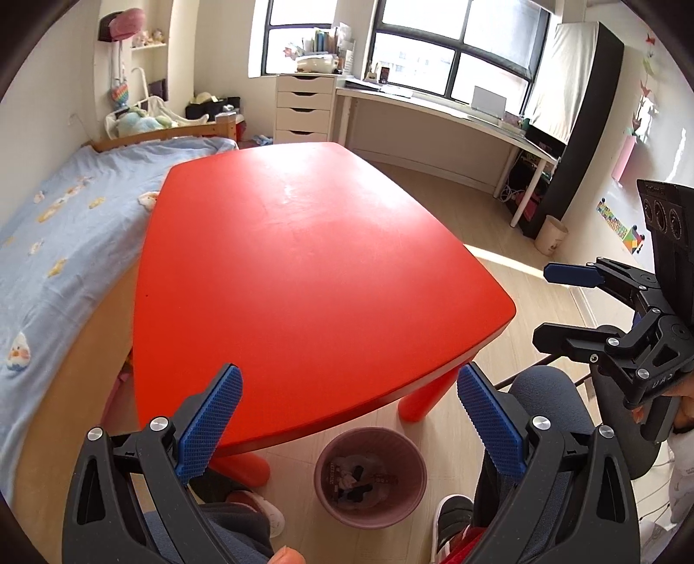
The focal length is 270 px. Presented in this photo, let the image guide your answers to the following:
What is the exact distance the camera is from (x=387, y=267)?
374 mm

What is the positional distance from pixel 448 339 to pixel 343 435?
29.3 cm

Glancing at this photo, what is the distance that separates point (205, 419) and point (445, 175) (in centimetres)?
226.1

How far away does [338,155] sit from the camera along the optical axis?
66.2 centimetres

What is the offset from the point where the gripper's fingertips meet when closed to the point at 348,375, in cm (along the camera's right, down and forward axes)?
(-0.1, 4.6, 12.7)

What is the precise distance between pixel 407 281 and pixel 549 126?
1923mm

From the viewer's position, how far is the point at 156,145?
77.5 cm

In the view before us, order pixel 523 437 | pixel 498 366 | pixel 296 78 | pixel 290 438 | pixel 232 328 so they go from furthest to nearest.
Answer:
pixel 296 78, pixel 498 366, pixel 232 328, pixel 290 438, pixel 523 437

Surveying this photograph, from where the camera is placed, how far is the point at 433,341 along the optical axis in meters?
0.297

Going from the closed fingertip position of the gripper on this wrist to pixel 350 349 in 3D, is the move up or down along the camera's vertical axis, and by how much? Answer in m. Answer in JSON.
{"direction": "down", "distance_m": 0.024}

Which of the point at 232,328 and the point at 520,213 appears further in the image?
the point at 520,213

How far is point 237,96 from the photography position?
158.9 cm

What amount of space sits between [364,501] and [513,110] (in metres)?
2.658

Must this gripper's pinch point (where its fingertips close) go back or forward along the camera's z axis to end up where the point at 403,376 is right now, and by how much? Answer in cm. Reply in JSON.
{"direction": "forward", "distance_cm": 13.2}

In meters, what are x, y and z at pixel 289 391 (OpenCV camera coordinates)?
(-0.058, 0.092, 0.237)

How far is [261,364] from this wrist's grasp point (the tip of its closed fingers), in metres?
0.154

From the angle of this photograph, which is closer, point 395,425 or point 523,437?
point 523,437

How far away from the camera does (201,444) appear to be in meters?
0.069

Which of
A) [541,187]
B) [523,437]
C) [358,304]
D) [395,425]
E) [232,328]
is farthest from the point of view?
[541,187]

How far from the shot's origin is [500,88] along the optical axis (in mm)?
1431

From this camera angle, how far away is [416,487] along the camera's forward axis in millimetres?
406

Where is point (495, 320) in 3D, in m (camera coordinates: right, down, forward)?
(0.201, 0.037, 0.332)

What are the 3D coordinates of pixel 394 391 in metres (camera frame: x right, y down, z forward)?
(0.043, 0.097, 0.253)

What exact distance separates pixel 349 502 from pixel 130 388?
2.395ft

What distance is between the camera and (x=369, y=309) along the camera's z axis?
318 mm

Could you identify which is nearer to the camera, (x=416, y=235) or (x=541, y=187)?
(x=416, y=235)

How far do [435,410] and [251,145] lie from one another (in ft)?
6.820
